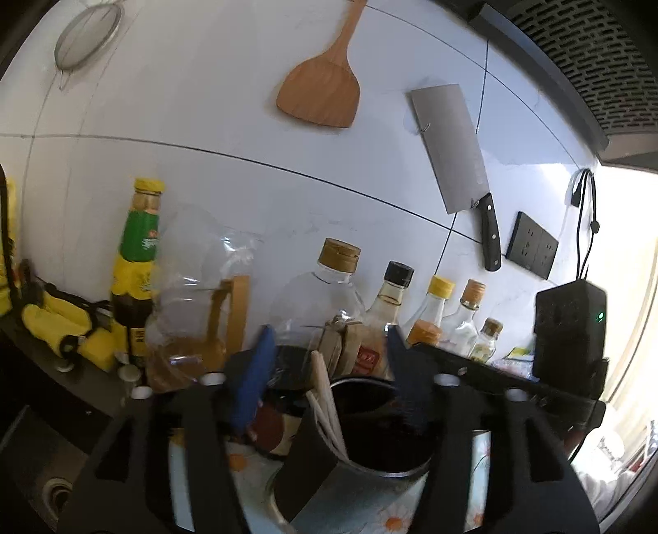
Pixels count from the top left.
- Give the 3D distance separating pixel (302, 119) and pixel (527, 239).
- Roughly 0.420 m.
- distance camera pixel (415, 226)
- Roughly 0.322 m.
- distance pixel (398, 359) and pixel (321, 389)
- Roughly 0.078 m.
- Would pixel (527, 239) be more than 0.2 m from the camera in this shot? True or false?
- True.
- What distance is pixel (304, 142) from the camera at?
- Roughly 0.273 m.
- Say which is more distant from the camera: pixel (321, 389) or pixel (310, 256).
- Pixel (310, 256).
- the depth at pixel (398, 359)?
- Roughly 0.099 m.
